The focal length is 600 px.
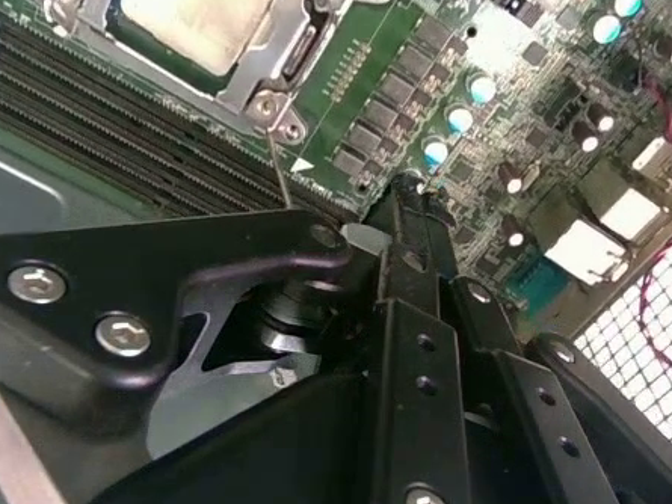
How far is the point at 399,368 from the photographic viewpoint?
82mm

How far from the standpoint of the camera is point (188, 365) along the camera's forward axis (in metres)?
0.09

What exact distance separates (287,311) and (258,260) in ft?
0.05

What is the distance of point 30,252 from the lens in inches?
3.00

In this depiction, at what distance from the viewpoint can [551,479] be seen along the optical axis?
7.3 cm

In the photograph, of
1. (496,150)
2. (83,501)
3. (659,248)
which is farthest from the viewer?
(496,150)

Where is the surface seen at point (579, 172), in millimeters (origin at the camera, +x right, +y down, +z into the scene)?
(87, -28, 211)

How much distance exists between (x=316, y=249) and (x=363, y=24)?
113 mm

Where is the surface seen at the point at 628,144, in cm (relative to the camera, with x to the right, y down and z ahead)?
(10.1, -3.7, 20.1)

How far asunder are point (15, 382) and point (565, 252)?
0.17 meters

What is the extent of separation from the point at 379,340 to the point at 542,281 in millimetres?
153

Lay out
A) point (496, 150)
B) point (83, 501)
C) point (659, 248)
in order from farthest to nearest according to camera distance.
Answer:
point (496, 150), point (659, 248), point (83, 501)

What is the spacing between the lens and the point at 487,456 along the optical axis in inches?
3.27

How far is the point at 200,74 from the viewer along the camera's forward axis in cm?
20.0

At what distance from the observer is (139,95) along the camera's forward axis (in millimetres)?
208

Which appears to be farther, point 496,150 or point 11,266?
point 496,150

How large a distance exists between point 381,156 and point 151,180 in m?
0.09

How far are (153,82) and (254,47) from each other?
4.0 cm

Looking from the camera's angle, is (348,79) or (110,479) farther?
(348,79)

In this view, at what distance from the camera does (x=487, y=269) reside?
0.769ft

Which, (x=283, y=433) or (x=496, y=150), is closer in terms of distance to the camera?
(x=283, y=433)

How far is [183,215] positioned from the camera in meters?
0.23

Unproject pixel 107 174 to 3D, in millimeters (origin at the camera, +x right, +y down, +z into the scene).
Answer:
(-83, -29, 224)
